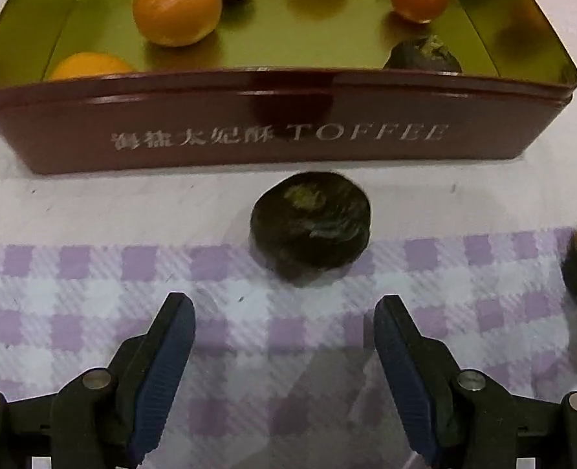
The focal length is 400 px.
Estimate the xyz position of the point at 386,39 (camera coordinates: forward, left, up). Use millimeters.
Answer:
(183, -51, 99)

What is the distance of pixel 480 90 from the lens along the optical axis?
0.383 ft

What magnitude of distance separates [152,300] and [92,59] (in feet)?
0.295

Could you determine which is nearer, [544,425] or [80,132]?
[544,425]

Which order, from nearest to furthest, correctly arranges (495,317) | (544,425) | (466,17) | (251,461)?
(544,425), (251,461), (495,317), (466,17)

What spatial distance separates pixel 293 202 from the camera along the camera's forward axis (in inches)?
4.81

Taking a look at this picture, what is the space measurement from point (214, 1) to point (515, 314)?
181 mm

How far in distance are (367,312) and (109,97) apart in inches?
4.29

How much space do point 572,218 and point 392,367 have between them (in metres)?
0.126

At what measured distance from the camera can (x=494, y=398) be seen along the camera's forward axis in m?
0.071

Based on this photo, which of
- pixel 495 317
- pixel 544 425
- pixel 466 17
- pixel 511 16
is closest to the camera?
pixel 544 425

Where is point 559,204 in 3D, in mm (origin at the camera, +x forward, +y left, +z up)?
(157, -127, 11)

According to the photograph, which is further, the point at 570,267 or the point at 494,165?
the point at 494,165

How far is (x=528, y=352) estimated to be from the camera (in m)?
0.132

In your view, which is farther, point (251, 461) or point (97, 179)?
point (97, 179)

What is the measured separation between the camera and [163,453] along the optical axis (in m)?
0.111

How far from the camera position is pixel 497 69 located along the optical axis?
0.598ft

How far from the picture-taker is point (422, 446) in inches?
2.86

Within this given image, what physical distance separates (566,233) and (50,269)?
0.216m

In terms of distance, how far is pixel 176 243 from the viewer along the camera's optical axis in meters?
0.137

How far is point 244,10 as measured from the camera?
18.2 cm

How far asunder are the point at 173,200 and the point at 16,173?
74mm

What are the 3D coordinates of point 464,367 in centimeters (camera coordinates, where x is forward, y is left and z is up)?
(12.9, -6.3, -4.9)
